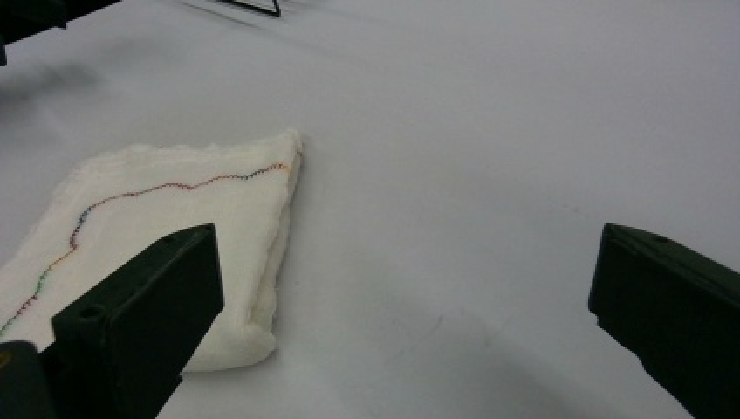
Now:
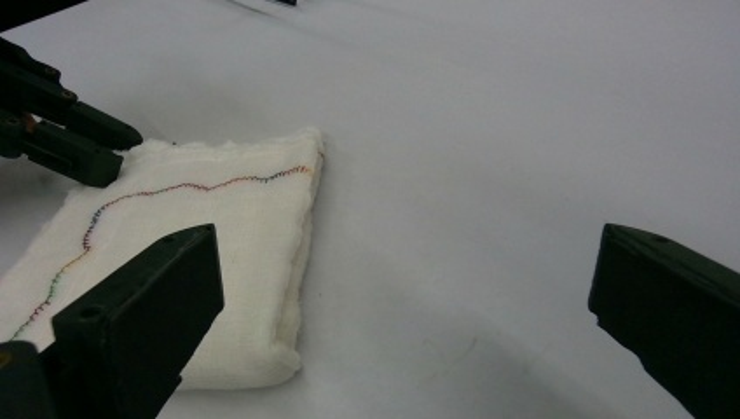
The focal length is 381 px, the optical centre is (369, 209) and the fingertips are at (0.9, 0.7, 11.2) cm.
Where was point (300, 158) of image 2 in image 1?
[278, 156]
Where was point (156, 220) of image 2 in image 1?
[140, 218]
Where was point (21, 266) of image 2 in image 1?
[9, 267]
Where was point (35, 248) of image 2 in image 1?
[24, 250]
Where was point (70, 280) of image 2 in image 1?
[57, 276]
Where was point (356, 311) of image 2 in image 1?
[330, 296]
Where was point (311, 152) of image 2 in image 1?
[289, 151]
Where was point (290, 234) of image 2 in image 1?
[267, 226]
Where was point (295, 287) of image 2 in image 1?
[272, 275]
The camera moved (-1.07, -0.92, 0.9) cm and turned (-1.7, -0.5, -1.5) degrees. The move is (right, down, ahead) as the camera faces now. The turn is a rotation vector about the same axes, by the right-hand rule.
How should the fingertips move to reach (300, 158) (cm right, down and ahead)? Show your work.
Match in image 1: (278, 156)
Lens distortion: small
With the camera's turn undone = (278, 156) rotated by (1.7, 0.5, 1.5) degrees = (283, 142)
Disparity in x = 283 - 300 = -17 px
Pixels from centre = 283 - 369 = -86 px
Depth = (focal length × move right - pixels from centre × move ahead) / disparity = (381 × (-1.07) - (-86) × 0.9) / (-17) = (-407.67 - (-77.4)) / (-17) = -330.27 / (-17) = 19.4 cm
Right of the camera = (x - centre x) × depth / focal length = (300 - 369) × 19.4 / 381 = -3.5 cm
Down from the camera = (y - centre y) × depth / focal length = (158 - 209) × 19.4 / 381 = -2.6 cm
Offset = (right, down, depth) - fingertips = (-3.5, -2.6, 19.4) - (0.9, 0.7, 11.2) = (-4.4, -3.3, 8.2) cm
If I closed now, would that point be between the fingertips? no
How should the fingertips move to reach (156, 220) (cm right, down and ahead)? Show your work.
Match in image 1: (140, 218)
Lens distortion: small
With the camera's turn undone = (140, 218) rotated by (1.7, 0.5, 1.5) degrees = (145, 201)
Disparity in y = 201 - 220 = -19 px
Pixels from centre = 201 - 209 = -8 px
Depth = (focal length × move down - pixels from centre × move ahead) / disparity = (381 × (-0.92) - (-8) × 0.9) / (-19) = (-350.52 - (-7.2)) / (-19) = -343.32 / (-19) = 18.1 cm
Right of the camera = (x - centre x) × depth / focal length = (156 - 369) × 18.1 / 381 = -10.1 cm
Down from the camera = (y - centre y) × depth / focal length = (220 - 209) × 18.1 / 381 = 0.5 cm
Offset = (right, down, depth) - fingertips = (-10.1, 0.5, 18.1) - (0.9, 0.7, 11.2) = (-11.0, -0.2, 6.9) cm
If I closed now, would that point be between the fingertips? no
